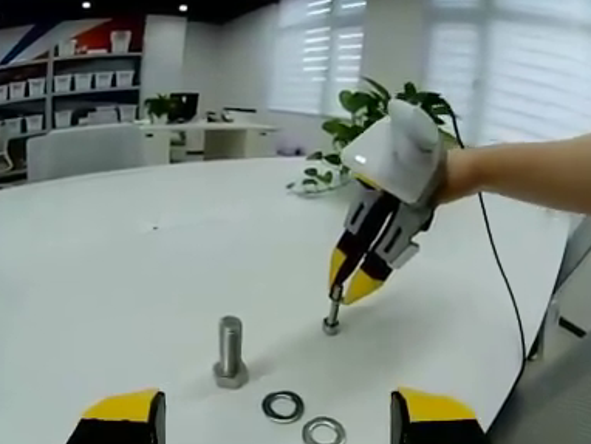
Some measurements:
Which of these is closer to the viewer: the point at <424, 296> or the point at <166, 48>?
point at <424, 296>
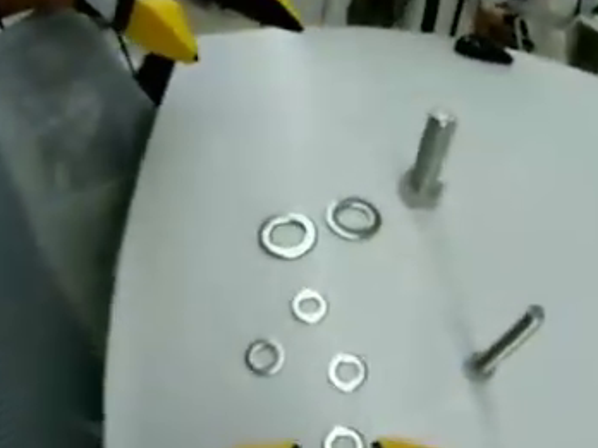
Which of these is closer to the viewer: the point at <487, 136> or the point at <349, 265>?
point at <349, 265>
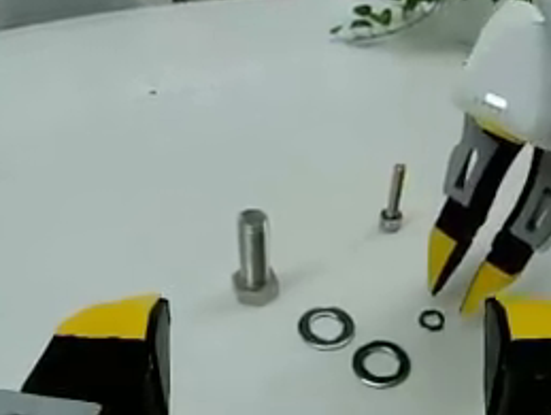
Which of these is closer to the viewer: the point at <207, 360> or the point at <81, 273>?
point at <207, 360>
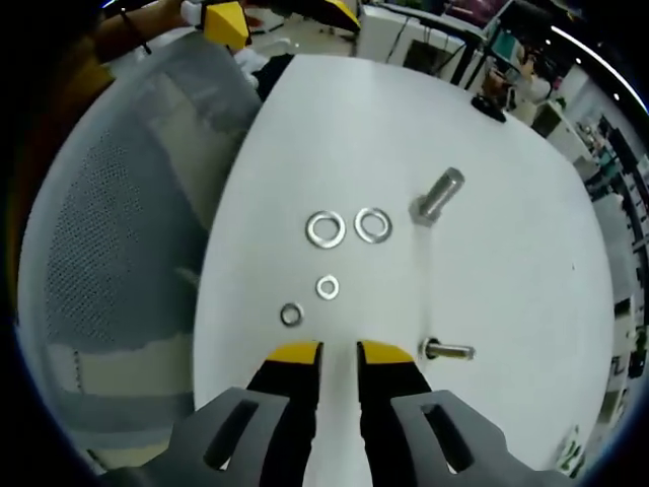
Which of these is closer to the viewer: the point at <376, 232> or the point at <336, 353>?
point at <336, 353>
